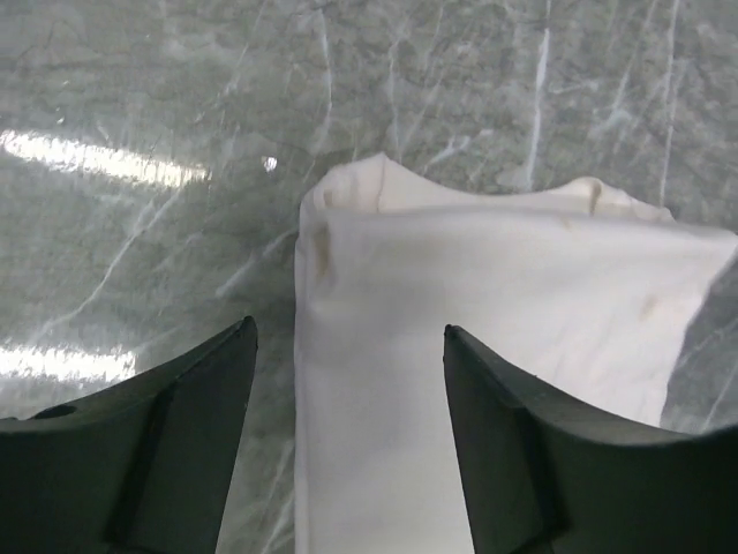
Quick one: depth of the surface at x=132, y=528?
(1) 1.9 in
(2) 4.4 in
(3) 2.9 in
3
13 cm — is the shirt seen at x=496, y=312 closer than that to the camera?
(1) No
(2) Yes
1
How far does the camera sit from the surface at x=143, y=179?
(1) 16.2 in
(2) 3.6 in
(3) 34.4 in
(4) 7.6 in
4
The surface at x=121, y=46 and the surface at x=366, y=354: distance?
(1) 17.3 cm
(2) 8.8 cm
1
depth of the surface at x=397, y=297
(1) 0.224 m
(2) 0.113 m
1
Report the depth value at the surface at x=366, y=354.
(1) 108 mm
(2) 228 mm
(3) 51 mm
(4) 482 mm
2
